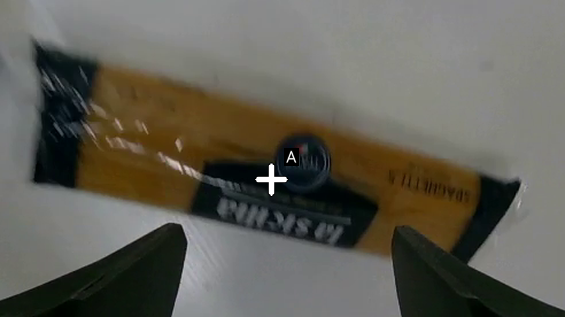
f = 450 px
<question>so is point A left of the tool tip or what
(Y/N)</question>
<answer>Y</answer>
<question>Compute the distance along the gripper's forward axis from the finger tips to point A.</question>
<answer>about 0.073 m</answer>
